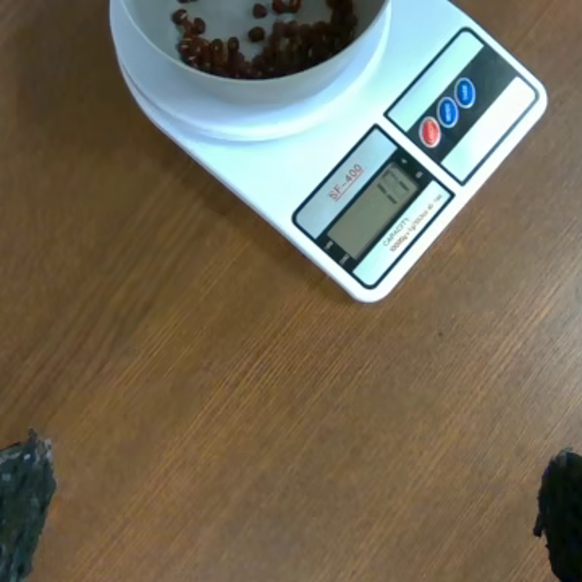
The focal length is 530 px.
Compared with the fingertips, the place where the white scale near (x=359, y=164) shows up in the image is higher.
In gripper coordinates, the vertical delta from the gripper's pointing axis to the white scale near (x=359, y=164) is 1.2 cm up.
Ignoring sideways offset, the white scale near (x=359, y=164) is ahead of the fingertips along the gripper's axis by 20.2 cm.
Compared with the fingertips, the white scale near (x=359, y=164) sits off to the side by 2.9 cm right.
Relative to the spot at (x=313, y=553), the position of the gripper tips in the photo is higher.
